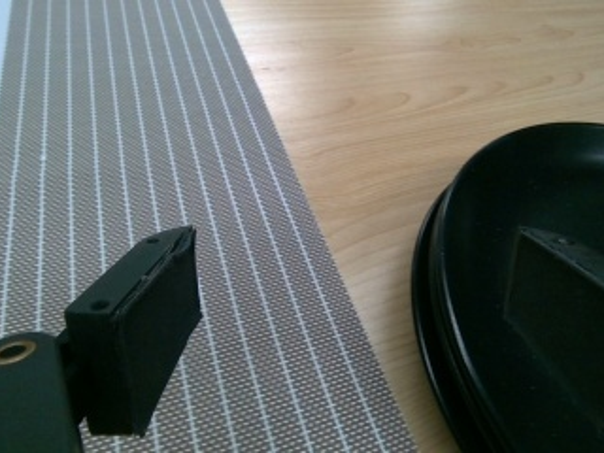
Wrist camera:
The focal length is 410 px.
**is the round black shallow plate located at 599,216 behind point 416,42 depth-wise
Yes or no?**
No.

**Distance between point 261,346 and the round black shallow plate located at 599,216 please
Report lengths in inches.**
7

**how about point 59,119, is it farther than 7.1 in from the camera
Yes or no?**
Yes.

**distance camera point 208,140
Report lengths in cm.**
24

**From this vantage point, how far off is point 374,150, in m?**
0.25

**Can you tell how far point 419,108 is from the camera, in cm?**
28

